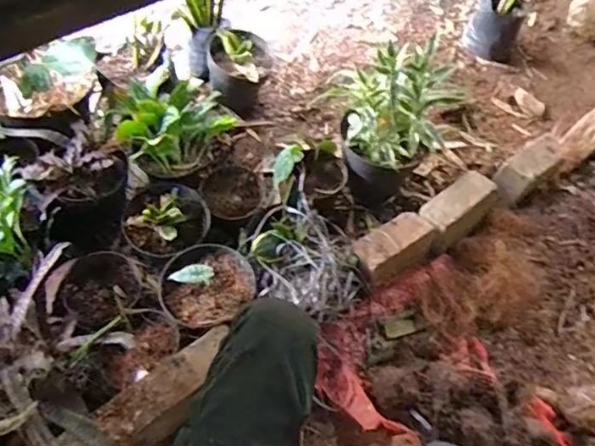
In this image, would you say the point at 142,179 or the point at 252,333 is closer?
the point at 252,333

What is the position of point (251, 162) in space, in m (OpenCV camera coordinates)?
(-0.123, -0.163, 1.389)

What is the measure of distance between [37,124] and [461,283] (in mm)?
991

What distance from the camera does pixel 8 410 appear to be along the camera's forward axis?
781mm

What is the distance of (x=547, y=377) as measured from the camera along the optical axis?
3.672 feet

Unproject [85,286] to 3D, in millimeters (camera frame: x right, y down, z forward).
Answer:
(-429, 128, 1033)

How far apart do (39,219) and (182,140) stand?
13.73 inches

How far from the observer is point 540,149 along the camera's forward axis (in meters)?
1.289

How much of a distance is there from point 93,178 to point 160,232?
19.2cm

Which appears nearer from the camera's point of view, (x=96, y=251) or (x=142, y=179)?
(x=96, y=251)

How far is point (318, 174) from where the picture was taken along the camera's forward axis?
121.5cm

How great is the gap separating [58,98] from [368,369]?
35.69 inches

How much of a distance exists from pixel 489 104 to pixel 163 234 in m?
1.055

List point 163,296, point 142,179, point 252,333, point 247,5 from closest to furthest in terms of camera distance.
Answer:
point 252,333 < point 163,296 < point 142,179 < point 247,5

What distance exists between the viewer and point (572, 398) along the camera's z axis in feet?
3.451

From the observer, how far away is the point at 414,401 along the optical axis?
1.025 metres

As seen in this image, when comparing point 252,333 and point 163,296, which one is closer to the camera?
point 252,333

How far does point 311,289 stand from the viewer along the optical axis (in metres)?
1.010

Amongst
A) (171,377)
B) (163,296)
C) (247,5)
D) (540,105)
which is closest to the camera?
(171,377)

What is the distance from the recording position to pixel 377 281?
110.2 cm

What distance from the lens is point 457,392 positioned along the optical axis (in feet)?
3.323

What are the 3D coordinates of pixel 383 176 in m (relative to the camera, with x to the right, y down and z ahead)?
(0.220, -0.119, 1.336)

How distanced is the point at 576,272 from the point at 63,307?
117.1 cm
